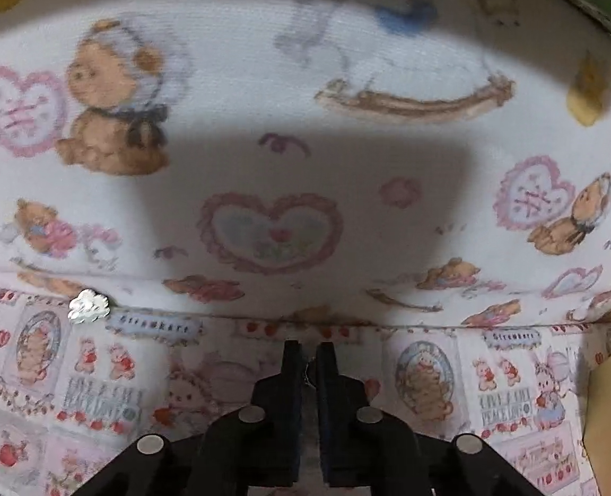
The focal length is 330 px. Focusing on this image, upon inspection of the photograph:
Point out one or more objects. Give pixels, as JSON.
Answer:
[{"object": "printed cloth", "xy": [40, 416]}]

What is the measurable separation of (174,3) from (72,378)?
130 mm

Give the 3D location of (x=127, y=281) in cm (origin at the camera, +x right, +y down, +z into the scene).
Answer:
(-5.8, 1.0, 9.5)

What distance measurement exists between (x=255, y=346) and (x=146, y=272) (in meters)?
0.051

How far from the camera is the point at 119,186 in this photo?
62mm

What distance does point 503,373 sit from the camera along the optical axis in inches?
4.89

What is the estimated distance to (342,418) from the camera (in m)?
0.076

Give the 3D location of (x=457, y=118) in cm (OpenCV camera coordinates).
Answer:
(2.8, -2.4, 5.2)

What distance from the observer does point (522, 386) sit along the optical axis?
0.397 feet

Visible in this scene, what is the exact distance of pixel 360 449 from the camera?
6.6cm

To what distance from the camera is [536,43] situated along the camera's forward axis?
0.037 meters

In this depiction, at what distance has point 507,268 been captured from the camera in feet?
0.297

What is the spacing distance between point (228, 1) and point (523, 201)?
0.077 metres

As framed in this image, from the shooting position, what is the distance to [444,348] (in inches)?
5.09

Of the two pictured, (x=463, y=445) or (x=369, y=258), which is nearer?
(x=463, y=445)

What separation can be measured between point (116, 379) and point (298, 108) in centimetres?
11.4

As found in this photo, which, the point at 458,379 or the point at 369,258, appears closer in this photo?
the point at 369,258
